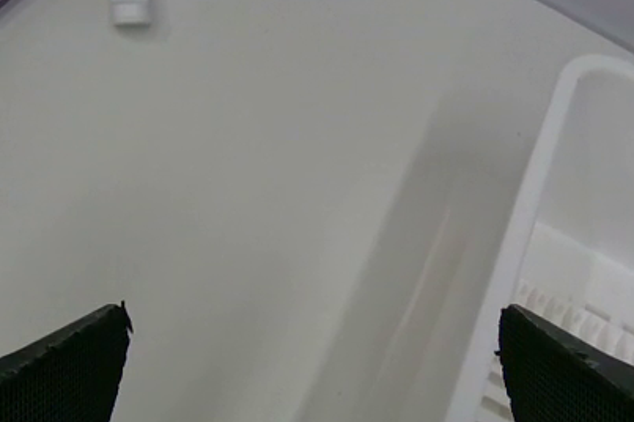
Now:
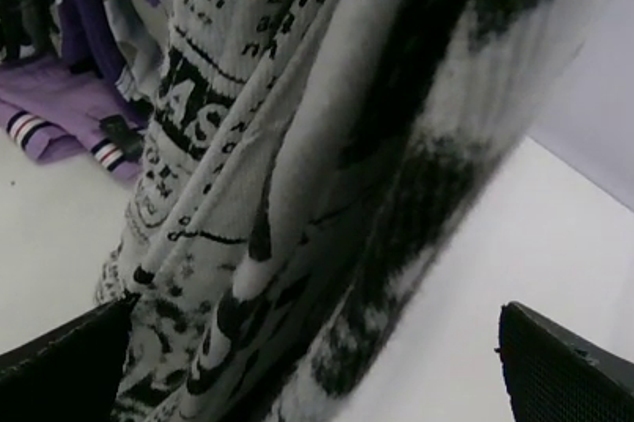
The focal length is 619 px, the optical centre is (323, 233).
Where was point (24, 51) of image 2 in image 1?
out of view
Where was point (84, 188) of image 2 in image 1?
out of view
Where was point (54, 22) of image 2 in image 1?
out of view
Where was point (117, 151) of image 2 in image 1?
out of view
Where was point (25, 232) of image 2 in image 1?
out of view
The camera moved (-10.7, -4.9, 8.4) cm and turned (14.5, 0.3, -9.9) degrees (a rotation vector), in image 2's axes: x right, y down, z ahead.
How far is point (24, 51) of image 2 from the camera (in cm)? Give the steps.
Match in image 1: out of view, so can't triangulate
Estimated depth ≈ 39.5 cm
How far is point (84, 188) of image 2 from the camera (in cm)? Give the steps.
Match in image 1: out of view, so can't triangulate
Estimated depth ≈ 39.8 cm
